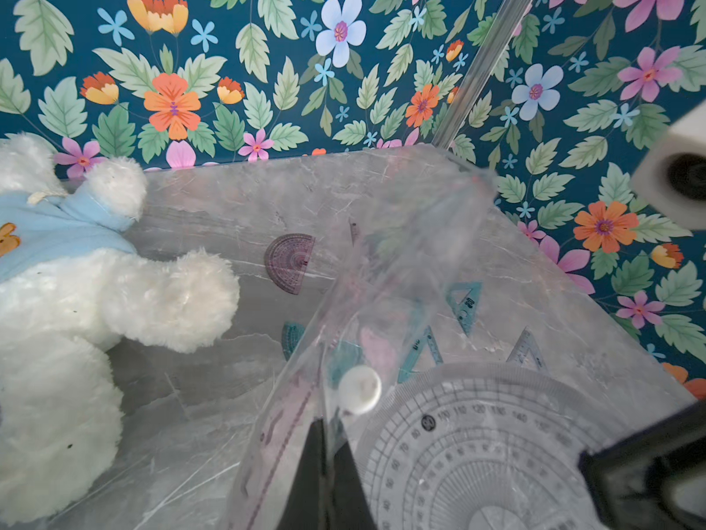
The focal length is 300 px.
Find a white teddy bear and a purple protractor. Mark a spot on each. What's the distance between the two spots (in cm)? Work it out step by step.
White teddy bear: at (38, 285), depth ≈ 21.7 cm
Purple protractor: at (288, 252), depth ≈ 40.5 cm
Difference in the image plane ≈ 15.9 cm
Depth difference = 40.5 − 21.7 = 18.8 cm
Straight-line distance = √(difference in the image plane² + depth difference²) = √(15.9² + 18.8²) = 24.6 cm
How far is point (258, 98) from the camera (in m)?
0.463
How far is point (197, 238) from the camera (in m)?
0.381
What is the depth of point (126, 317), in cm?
22.0
